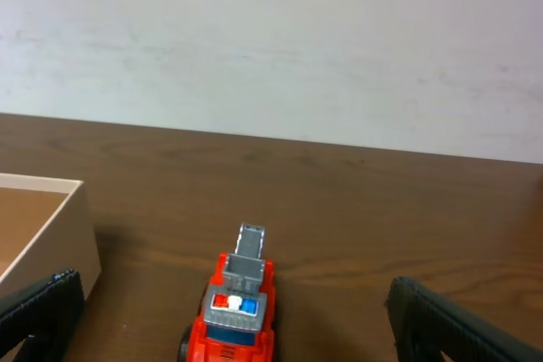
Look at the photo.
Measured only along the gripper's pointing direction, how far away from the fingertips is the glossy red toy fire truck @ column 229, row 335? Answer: 78 mm
